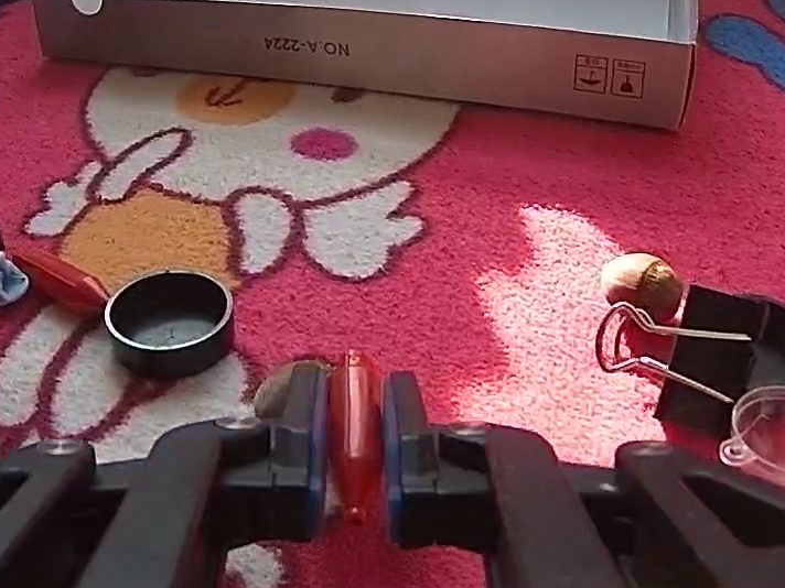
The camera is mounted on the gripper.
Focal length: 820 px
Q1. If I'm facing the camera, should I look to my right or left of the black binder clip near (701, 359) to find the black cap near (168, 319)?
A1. Right

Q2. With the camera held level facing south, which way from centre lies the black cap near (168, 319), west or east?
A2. East

